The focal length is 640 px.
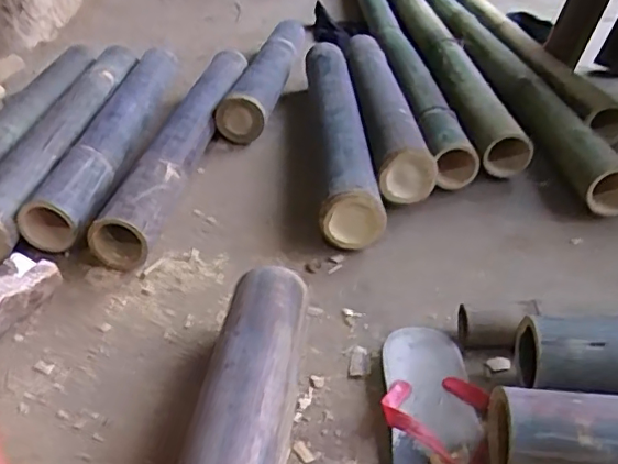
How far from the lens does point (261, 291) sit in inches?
23.03

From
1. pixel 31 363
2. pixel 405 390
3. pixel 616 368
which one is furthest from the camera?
pixel 31 363

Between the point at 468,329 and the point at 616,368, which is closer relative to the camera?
the point at 616,368

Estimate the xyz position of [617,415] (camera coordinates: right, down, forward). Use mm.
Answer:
(220, 131, 455)

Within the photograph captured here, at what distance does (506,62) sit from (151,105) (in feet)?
1.959

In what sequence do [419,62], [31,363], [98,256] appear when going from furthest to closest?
[419,62], [98,256], [31,363]

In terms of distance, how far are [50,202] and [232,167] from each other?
0.298 metres

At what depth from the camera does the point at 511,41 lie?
115.8cm

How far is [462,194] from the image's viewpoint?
0.816 meters

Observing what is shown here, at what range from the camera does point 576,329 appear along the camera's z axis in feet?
1.730

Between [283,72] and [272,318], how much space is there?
0.762m

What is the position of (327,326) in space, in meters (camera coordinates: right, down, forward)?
(0.019, 0.098, 0.662)

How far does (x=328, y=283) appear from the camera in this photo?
71.6 cm

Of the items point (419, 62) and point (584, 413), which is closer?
point (584, 413)

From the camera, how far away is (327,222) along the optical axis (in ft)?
2.376

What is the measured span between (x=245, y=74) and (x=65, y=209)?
1.523 ft

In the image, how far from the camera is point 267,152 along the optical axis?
999 mm

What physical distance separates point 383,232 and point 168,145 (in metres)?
0.327

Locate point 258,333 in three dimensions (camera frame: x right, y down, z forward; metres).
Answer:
(-0.042, 0.086, 0.540)

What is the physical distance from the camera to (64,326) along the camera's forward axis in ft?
2.237

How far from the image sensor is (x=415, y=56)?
1.114m

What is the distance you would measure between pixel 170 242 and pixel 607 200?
1.749ft
